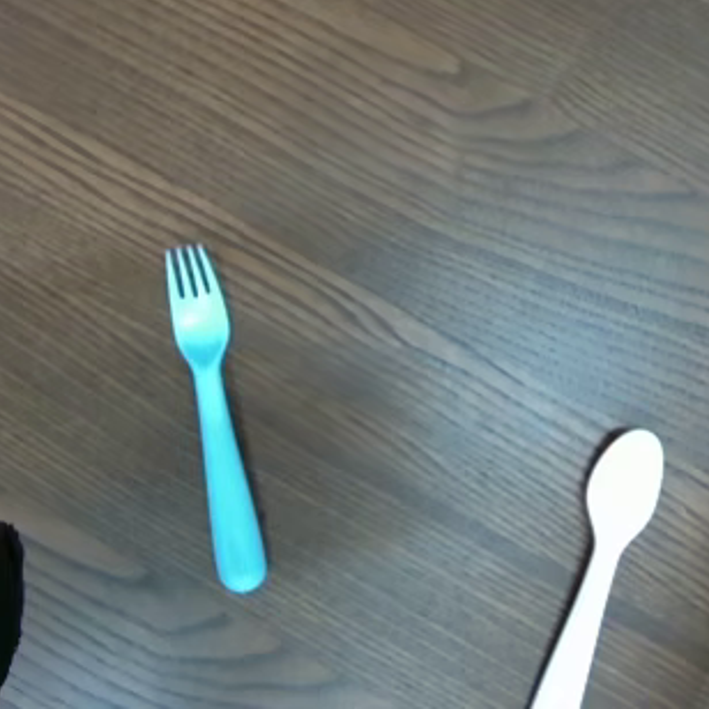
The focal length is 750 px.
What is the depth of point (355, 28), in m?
0.37
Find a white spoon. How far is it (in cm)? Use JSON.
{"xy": [624, 482], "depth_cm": 34.7}
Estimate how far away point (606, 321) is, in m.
0.36
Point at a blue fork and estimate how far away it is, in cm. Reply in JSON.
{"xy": [194, 293], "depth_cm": 34.5}
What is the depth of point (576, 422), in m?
0.36
